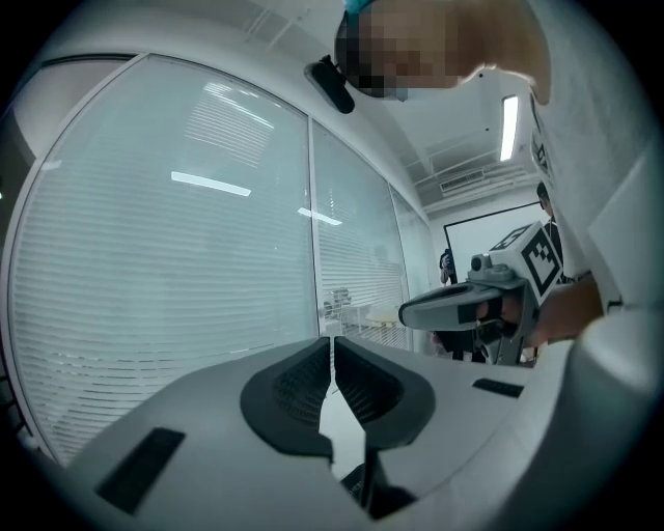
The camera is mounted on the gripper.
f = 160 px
1. Find which of point (457, 188) and point (214, 354) lies farther from the camera.
point (457, 188)
2. the depth at point (292, 158)?
24.6 inches
3. distance from camera to point (397, 352)?
3.1 inches
